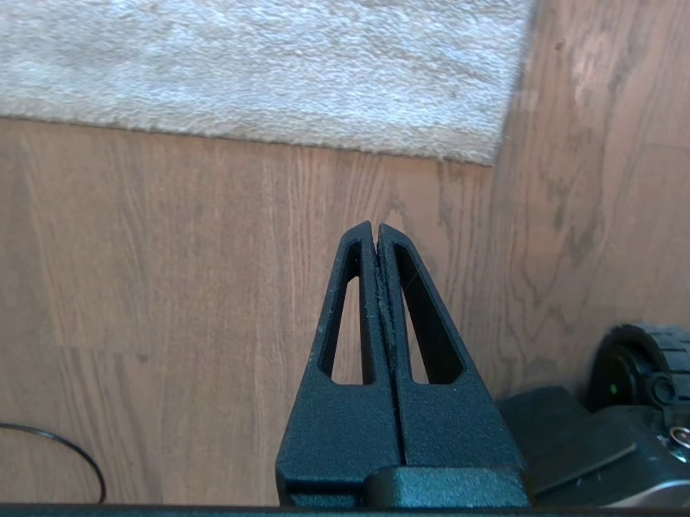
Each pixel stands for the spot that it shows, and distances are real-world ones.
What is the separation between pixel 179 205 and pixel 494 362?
0.414 metres

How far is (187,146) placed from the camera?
474mm

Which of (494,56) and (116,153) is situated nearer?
(494,56)

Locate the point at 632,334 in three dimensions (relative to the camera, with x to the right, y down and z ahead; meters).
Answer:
(0.305, 0.081, 0.496)

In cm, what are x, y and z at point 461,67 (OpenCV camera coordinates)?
(10.8, -17.7, 43.6)

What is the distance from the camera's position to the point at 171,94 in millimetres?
446

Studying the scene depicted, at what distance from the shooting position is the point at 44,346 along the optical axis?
0.572 meters

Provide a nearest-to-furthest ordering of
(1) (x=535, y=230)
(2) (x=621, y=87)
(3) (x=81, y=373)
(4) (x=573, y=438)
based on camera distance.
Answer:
(4) (x=573, y=438)
(2) (x=621, y=87)
(1) (x=535, y=230)
(3) (x=81, y=373)

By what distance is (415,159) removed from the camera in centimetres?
48.0

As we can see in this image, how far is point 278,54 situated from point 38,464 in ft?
2.151

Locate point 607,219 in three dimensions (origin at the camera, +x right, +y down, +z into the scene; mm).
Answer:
(280, -41, 502)

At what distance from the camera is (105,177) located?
19.15 inches

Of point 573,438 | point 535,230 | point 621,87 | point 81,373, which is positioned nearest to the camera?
point 573,438

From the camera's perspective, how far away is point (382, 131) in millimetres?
457

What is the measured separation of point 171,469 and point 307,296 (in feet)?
1.129

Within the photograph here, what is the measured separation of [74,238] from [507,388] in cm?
54.7

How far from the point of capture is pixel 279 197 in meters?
0.495

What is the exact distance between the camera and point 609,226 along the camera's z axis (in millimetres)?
505

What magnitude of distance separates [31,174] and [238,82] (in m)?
0.248

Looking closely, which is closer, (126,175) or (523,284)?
(126,175)

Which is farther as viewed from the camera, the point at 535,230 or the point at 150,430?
the point at 150,430

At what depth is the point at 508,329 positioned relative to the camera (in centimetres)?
55.7

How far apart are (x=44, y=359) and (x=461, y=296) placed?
0.526 meters
